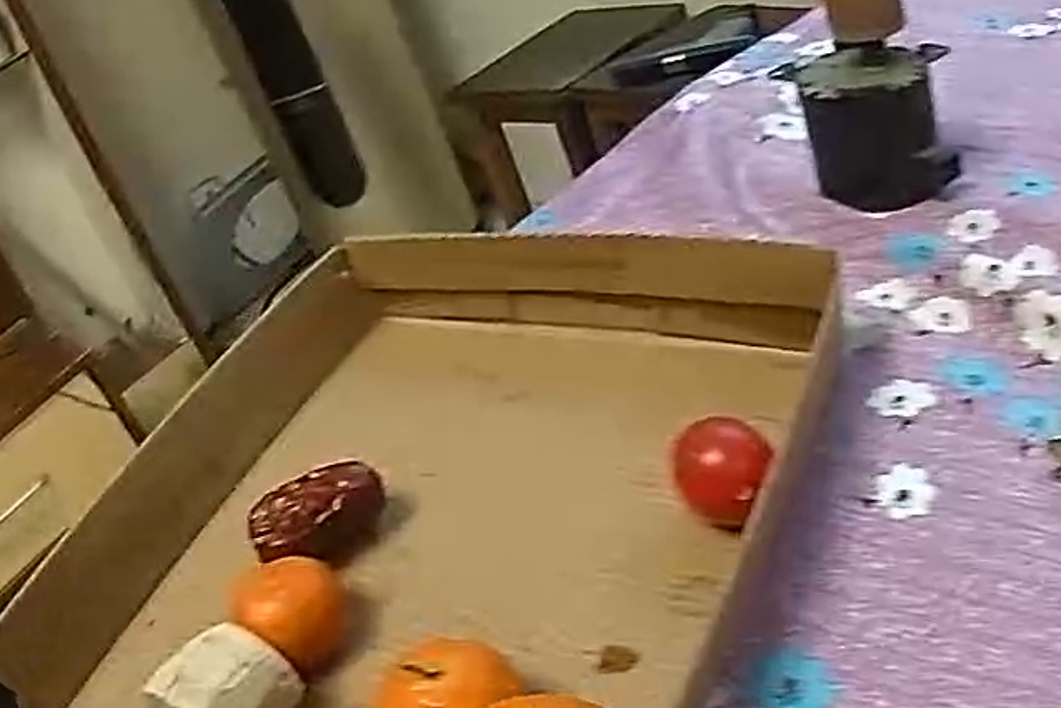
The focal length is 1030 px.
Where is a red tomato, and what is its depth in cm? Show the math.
Pixel: (725, 458)
Edges: (694, 511), (740, 420)
Size in pixels = √((740 − 694)² + (511 − 420)²) = 102 px
True size ≈ 2.8 cm
Distance from the camera = focal length × true size / size in pixels = 1030 × 2.8 / 102 = 28.3 cm
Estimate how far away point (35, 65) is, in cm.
166.3
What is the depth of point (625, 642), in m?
0.27
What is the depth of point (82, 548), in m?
0.32
